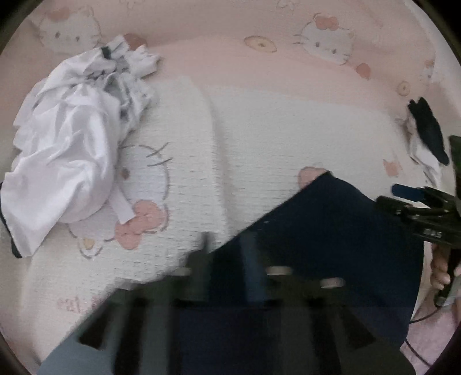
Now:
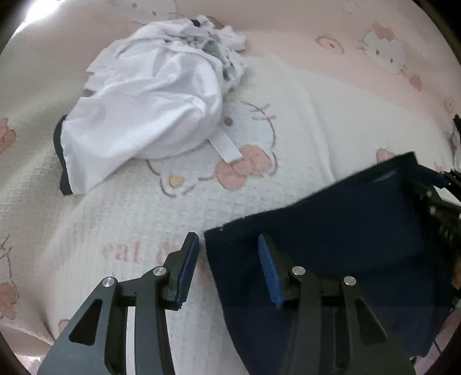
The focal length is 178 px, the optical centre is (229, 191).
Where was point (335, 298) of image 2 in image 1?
on the gripper
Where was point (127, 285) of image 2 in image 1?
on the gripper
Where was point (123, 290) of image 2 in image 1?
on the gripper
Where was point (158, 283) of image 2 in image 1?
on the gripper
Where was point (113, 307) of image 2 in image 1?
on the gripper
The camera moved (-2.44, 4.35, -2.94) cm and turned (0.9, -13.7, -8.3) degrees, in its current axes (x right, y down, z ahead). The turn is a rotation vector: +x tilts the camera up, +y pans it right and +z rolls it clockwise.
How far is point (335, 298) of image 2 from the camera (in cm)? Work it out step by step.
In image 1: it moves with the camera, so can't triangulate
Depth by eye ≈ 6.0 cm
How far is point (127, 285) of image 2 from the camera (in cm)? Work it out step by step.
In image 1: it moves with the camera, so can't triangulate
Depth by eye ≈ 6.7 cm
